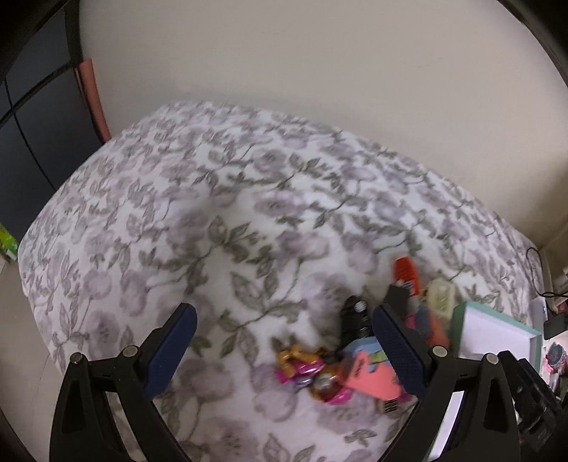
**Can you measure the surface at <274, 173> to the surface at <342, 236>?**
15.4 cm

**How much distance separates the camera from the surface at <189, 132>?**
42.4 cm

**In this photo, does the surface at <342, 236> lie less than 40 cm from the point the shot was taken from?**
yep

